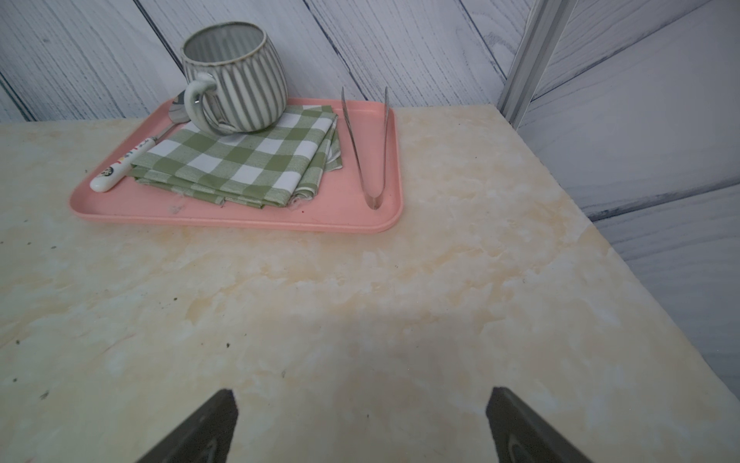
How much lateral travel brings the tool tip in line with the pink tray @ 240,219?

Left by 4.4 in

